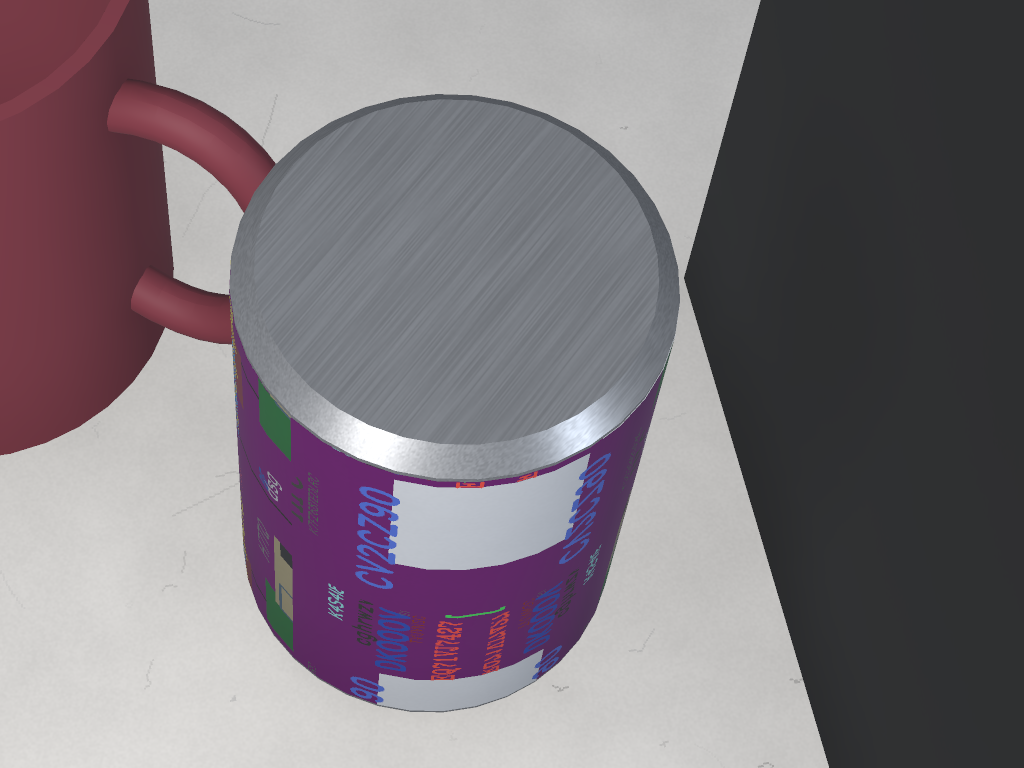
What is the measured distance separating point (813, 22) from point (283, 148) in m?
0.16

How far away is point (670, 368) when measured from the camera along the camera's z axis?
49.3 cm

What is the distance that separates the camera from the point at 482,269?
372 millimetres

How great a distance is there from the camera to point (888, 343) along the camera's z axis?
1.247ft

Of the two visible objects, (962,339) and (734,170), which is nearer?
(962,339)

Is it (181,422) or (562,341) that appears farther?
(181,422)

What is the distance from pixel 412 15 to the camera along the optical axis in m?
0.53

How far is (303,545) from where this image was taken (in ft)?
1.31

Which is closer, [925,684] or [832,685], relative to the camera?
[925,684]

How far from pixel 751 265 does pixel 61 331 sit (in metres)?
0.14

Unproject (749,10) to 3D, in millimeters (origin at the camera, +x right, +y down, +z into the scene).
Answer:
(56, -89, 542)

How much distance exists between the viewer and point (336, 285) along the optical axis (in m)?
0.37

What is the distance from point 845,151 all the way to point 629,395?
0.195 ft

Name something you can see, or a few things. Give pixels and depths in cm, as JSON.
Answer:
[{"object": "mug", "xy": [95, 210], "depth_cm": 41.9}]

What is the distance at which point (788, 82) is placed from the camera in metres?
0.41

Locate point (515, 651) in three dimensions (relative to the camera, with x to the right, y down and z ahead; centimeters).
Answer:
(0.1, 5.0, 42.8)

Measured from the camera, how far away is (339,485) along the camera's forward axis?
1.213 feet

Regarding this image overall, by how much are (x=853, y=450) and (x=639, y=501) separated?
7.9cm
